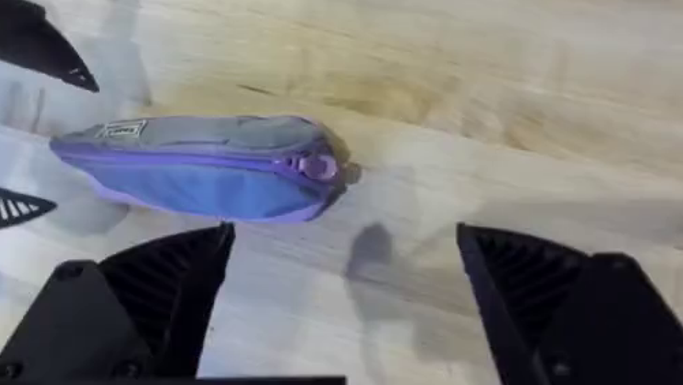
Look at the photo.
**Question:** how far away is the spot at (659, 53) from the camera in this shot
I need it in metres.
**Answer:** About 0.379 metres from the camera.

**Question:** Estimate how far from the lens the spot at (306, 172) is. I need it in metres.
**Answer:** Somewhere near 0.346 metres.

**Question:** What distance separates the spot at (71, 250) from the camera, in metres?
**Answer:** It's 0.466 metres away.

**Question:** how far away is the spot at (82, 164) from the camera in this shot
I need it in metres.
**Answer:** Roughly 0.370 metres from the viewpoint.

